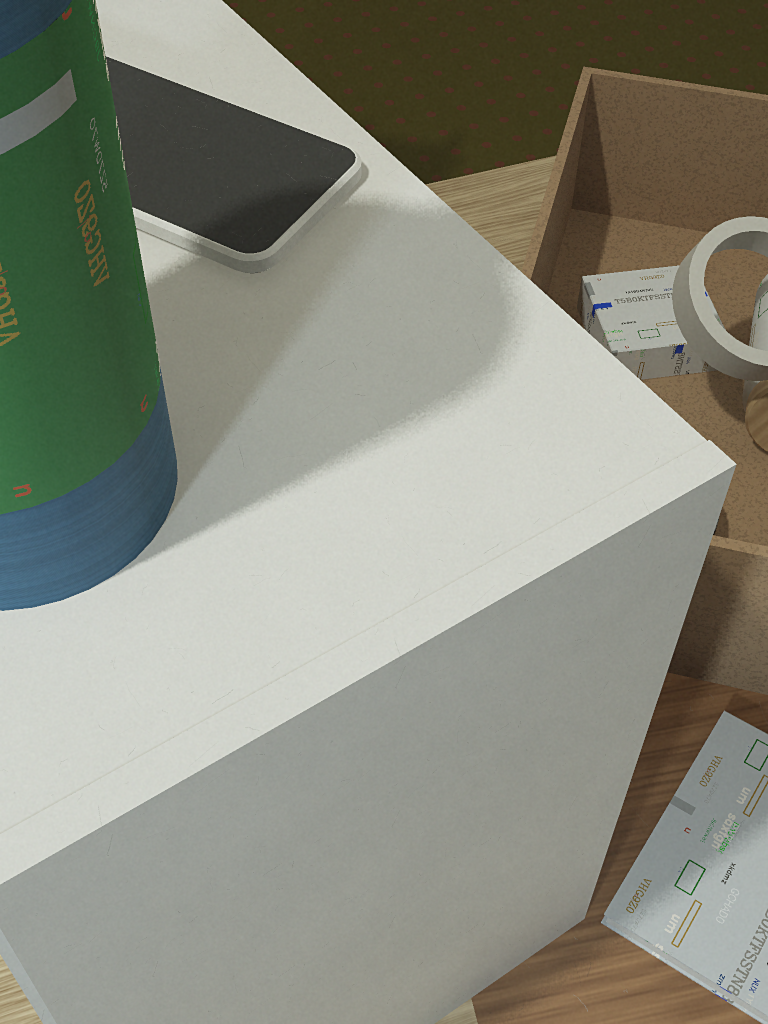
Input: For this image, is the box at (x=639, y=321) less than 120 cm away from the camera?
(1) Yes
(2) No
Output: (1)
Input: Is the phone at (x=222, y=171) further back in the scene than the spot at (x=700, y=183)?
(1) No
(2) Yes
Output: (1)
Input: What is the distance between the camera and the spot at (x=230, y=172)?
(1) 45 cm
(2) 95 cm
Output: (1)
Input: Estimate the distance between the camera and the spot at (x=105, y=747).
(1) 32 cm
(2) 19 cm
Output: (1)
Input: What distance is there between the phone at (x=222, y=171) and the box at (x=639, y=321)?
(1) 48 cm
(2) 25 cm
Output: (1)
